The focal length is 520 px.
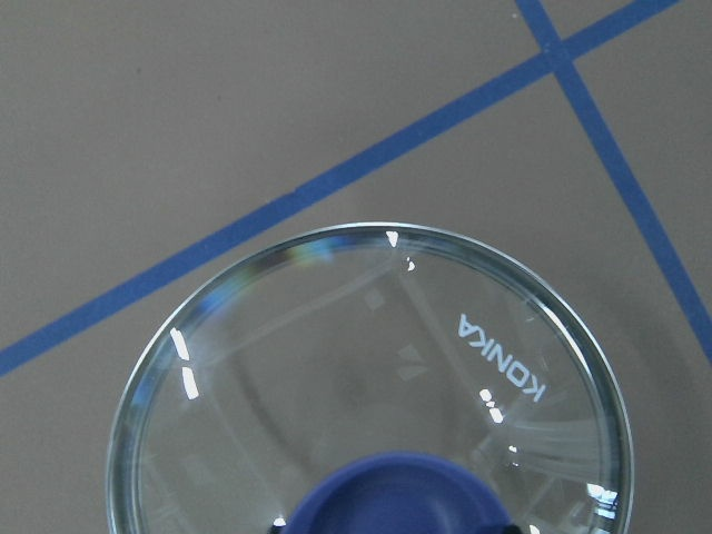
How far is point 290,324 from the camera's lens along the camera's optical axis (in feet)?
0.74

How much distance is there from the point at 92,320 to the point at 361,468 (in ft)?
0.51

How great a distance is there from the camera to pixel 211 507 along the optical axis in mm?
218

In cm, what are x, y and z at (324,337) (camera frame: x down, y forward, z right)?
(3.0, 22.8, -1.4)

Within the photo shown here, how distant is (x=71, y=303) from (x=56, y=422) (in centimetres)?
5.5

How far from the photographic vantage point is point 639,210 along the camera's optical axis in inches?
9.30

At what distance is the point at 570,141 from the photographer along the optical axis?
0.23 meters

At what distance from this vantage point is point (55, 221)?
0.750 feet

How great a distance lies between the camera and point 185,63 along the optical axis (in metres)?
0.23

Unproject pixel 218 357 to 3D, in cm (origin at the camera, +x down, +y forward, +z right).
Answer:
(3.8, 21.9, -5.8)

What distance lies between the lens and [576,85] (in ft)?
0.77

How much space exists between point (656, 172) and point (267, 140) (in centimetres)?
17.8

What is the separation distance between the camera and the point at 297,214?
0.760ft

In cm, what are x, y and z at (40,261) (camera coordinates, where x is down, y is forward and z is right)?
(-0.3, 22.9, -14.0)

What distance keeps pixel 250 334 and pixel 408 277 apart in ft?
0.24

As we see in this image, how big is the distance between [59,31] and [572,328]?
9.93 inches

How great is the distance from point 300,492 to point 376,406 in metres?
0.05

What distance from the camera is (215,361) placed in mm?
219
